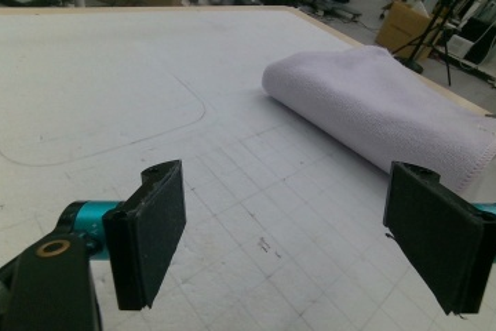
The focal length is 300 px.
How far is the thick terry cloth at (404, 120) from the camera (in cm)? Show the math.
True size ≈ 17.4 cm
Edges: (287, 58), (485, 164)
Size in the image = √((485 - 287)² + (164 - 58)²) = 225 px
Depth = focal length · true size / size in the image = 300 · 17.4 / 225 = 23.2 cm
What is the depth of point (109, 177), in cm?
18.0
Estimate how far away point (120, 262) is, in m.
0.065
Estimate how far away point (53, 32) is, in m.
0.293
